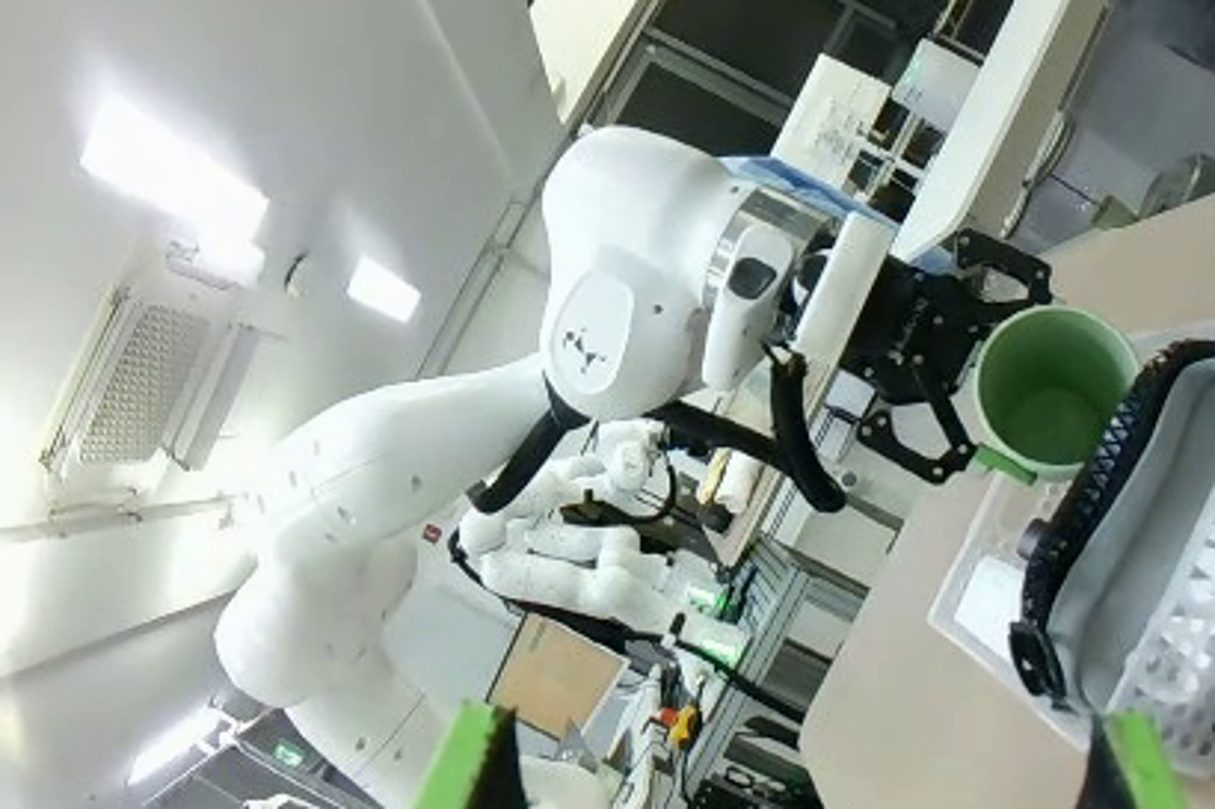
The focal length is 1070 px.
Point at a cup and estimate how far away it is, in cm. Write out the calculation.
Location: (1047, 386)
Edges: (1005, 468), (1083, 312)
Apparent size = √((1083 − 1005)² + (468 − 312)²) = 174 px
Actual size ≈ 9.7 cm
Depth = focal length × actual size ÷ apparent size = 1070 × 9.7 ÷ 174 = 59.6 cm
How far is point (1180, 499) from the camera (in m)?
0.467
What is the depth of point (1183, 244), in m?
0.766
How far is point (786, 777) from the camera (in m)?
2.387
